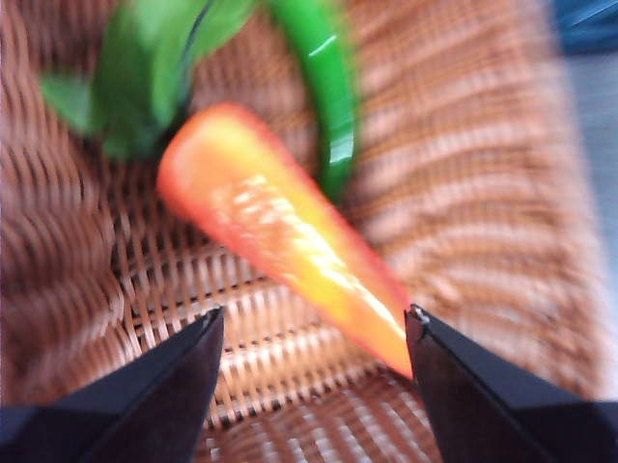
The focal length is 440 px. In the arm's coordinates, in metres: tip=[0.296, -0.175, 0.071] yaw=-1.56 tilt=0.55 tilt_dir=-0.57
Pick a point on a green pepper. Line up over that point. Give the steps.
Green pepper: at (312, 26)
Going straight down, the gripper lands at: (275, 308)
Error right in the picture: about 0.006 m
Error up in the picture: about 0.106 m
Picture right, in the arm's axes = (cos(yaw), sin(yaw)) = (cos(-1.56), sin(-1.56)) = (0.011, -1.000)
Picture up, in the arm's axes = (-sin(yaw), cos(yaw)) = (1.000, 0.011)
Move = error right * picture right + error up * picture up = 0.006 * (0.011, -1.000) + 0.106 * (1.000, 0.011) = (0.106, -0.005) m
Target = tip + move = (0.296, -0.175) + (0.106, -0.005) = (0.402, -0.180) m
Length of the move = sqrt(0.106^2 + (-0.005)^2) = 0.106 m
Lined up before moving (within 0.02 m)? 0.106 >= 0.02, so no
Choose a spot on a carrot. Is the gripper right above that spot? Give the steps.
Carrot: at (230, 178)
Going straight down, the gripper lands at: (275, 308)
Error right in the picture: about -0.025 m
Error up in the picture: about 0.044 m
Picture right, in the arm's axes = (cos(yaw), sin(yaw)) = (cos(-1.56), sin(-1.56)) = (0.011, -1.000)
Picture up, in the arm's axes = (-sin(yaw), cos(yaw)) = (1.000, 0.011)
Move = error right * picture right + error up * picture up = -0.025 * (0.011, -1.000) + 0.044 * (1.000, 0.011) = (0.044, 0.025) m
Target = tip + move = (0.296, -0.175) + (0.044, 0.025) = (0.340, -0.150) m
Length of the move = sqrt(0.044^2 + 0.025^2) = 0.051 m
Lined up (within 0.02 m)? 0.051 >= 0.02, so no
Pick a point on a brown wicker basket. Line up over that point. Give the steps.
Brown wicker basket: at (468, 190)
Going straight down, the gripper lands at: (275, 308)
Error right in the picture: about 0.079 m
Error up in the picture: about 0.049 m
Picture right, in the arm's axes = (cos(yaw), sin(yaw)) = (cos(-1.56), sin(-1.56)) = (0.011, -1.000)
Picture up, in the arm's axes = (-sin(yaw), cos(yaw)) = (1.000, 0.011)
Move = error right * picture right + error up * picture up = 0.079 * (0.011, -1.000) + 0.049 * (1.000, 0.011) = (0.050, -0.078) m
Target = tip + move = (0.296, -0.175) + (0.050, -0.078) = (0.346, -0.253) m
Length of the move = sqrt(0.050^2 + (-0.078)^2) = 0.093 m
Lined up before moving (within 0.02 m)? 0.093 >= 0.02, so no
